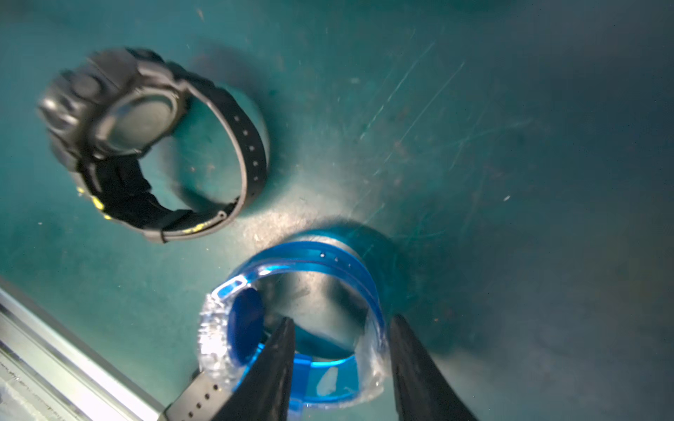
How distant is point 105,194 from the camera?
0.10 metres

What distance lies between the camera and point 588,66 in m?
0.09

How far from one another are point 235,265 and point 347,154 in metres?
0.08

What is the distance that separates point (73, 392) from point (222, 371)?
0.545ft

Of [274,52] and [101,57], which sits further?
[274,52]

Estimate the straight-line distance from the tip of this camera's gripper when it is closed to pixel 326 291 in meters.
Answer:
0.03

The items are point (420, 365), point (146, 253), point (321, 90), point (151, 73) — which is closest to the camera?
point (420, 365)

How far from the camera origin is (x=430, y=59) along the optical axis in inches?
3.96

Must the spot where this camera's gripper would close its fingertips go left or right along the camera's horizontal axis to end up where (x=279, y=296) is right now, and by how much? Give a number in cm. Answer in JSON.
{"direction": "left", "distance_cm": 3.0}

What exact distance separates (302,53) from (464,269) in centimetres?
11.9

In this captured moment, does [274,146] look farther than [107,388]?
No

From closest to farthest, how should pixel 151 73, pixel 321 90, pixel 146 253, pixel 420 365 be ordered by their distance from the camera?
pixel 420 365
pixel 151 73
pixel 321 90
pixel 146 253

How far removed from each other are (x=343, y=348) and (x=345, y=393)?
0.062 ft

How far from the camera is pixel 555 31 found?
0.09m

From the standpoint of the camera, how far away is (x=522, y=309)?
0.10 metres

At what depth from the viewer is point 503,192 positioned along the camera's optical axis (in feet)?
0.32

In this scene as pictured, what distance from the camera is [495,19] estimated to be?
94mm

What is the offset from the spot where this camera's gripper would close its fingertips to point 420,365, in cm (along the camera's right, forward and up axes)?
(2.4, -2.6, 0.6)

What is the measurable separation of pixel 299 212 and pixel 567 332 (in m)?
0.12

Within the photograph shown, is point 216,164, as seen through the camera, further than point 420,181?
Yes

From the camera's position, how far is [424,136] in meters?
0.10

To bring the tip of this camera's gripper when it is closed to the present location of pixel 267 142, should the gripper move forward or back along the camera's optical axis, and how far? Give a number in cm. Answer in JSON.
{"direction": "forward", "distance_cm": 2.5}

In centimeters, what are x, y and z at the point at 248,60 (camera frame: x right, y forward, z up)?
(-4.4, 12.0, 6.8)

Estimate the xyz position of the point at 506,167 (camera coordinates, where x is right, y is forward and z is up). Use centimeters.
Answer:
(7.0, 9.7, 1.4)

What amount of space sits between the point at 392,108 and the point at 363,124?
0.01 metres

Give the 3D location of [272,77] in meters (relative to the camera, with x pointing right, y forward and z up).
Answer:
(-0.031, 0.117, 0.058)

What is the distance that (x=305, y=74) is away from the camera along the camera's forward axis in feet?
0.37
